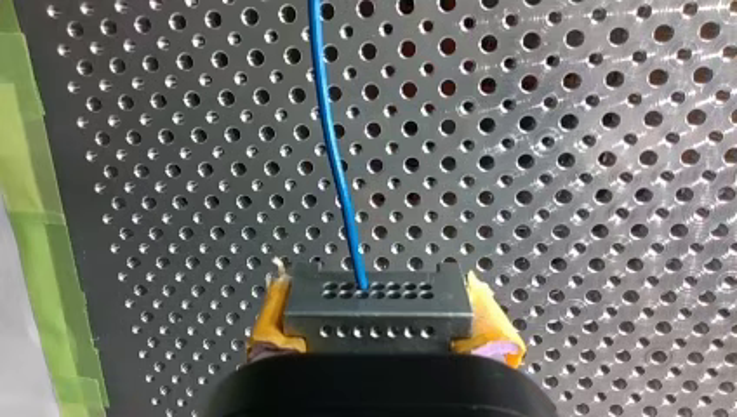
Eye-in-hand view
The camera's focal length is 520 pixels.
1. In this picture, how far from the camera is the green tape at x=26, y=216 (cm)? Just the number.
33.6
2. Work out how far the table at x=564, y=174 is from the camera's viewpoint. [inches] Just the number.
11.0
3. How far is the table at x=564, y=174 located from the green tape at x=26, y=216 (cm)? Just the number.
32.9
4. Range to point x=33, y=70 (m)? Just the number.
0.299
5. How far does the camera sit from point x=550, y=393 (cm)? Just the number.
33.0
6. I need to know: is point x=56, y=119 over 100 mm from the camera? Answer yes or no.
yes
